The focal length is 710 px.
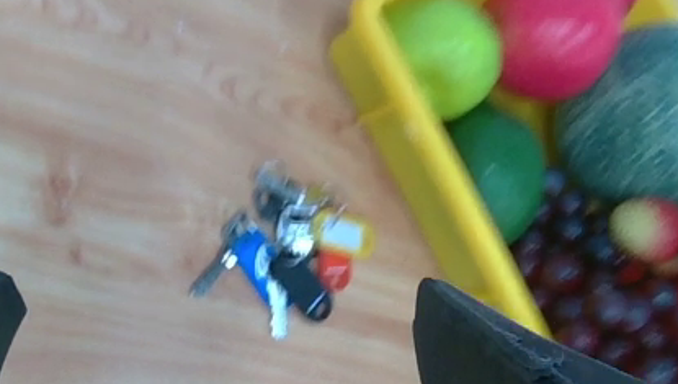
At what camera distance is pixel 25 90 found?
33.1 centimetres

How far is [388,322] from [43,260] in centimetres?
20.3

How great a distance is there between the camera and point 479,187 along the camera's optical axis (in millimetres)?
408

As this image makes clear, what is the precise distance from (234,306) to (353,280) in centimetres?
7.8

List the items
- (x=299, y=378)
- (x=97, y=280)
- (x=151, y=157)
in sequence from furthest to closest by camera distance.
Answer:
1. (x=299, y=378)
2. (x=151, y=157)
3. (x=97, y=280)

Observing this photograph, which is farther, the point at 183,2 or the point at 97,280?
the point at 183,2

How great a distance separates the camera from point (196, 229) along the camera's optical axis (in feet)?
1.21

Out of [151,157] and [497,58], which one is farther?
[497,58]

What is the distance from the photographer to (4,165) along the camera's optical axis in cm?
31.9

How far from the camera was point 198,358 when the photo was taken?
358 millimetres

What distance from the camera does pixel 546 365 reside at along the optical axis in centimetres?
10.7

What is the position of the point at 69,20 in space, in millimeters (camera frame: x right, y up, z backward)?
(-139, 89, -349)

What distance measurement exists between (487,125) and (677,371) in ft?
0.54

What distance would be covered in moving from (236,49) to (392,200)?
0.13 metres

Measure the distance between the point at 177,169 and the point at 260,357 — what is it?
0.362 feet

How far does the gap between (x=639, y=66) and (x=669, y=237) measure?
99 mm

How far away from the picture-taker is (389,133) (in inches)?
16.43

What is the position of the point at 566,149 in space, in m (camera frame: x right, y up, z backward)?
(0.139, 0.026, -0.473)

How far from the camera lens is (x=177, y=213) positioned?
36.5 centimetres

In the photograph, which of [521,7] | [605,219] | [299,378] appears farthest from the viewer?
[605,219]

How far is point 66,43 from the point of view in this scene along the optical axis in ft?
1.14

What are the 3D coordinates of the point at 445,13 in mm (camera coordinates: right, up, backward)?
(54, 95, -393)
